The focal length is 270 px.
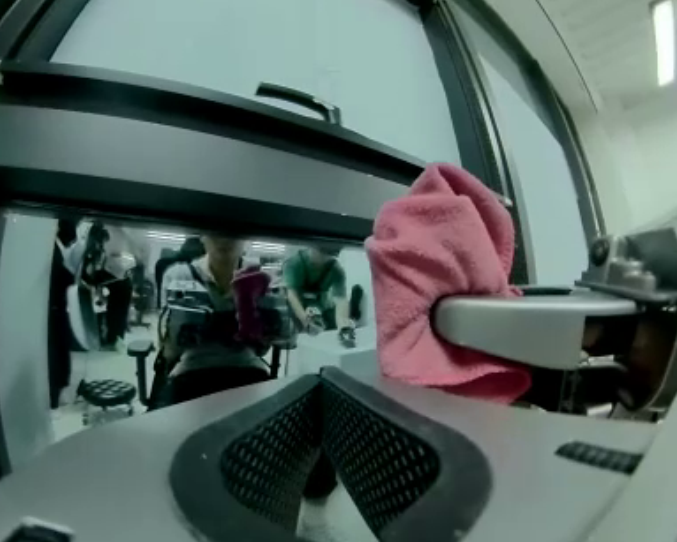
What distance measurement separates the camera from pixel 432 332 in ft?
0.480

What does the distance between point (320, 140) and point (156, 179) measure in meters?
0.170

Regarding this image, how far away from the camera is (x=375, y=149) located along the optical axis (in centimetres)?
29.8

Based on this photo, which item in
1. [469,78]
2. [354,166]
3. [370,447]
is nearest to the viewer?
[370,447]

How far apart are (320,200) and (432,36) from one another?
770 mm

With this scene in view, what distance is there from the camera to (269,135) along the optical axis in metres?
0.240

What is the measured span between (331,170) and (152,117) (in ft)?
0.611

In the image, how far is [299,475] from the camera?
0.093m

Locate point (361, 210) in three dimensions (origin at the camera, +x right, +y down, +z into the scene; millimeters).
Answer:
(26, -68, 294)

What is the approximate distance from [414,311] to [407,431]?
0.260ft

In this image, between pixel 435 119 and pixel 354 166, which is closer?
pixel 354 166

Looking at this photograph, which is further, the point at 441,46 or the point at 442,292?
the point at 441,46

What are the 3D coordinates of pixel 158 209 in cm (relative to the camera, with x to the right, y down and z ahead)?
(-15.8, -5.2, 19.9)

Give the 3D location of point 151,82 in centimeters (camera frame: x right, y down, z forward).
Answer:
(-16.3, -16.5, 16.6)

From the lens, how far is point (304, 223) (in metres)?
0.271

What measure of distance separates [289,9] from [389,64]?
0.246m

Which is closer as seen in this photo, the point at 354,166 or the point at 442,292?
the point at 442,292

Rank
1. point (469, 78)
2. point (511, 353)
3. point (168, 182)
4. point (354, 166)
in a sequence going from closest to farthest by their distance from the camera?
point (511, 353)
point (168, 182)
point (354, 166)
point (469, 78)

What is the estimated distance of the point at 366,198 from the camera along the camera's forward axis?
30.0 centimetres

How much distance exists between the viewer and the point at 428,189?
0.461ft

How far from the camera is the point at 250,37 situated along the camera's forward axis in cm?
30.9

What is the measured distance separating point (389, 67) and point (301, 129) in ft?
1.339

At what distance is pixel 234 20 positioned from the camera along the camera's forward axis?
0.295m
